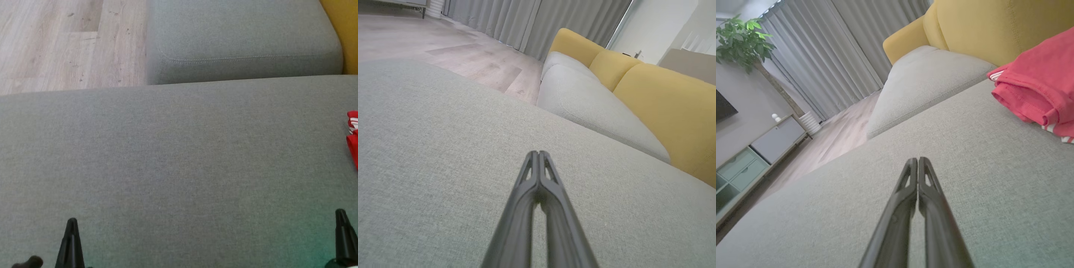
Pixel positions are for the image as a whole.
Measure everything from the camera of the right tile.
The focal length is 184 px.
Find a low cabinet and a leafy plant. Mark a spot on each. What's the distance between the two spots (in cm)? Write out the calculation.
Low cabinet: at (733, 167), depth ≈ 175.7 cm
Leafy plant: at (742, 41), depth ≈ 233.6 cm
Gap across the image ≈ 171.8 cm
Depth gap = 233.6 - 175.7 = 57.9 cm
Distance = √(gap across the image² + depth gap²) = √(171.8² + 57.9²) = 181.3 cm
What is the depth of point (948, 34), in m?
1.24
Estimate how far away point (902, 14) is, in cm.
300.6
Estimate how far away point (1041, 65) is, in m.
0.23
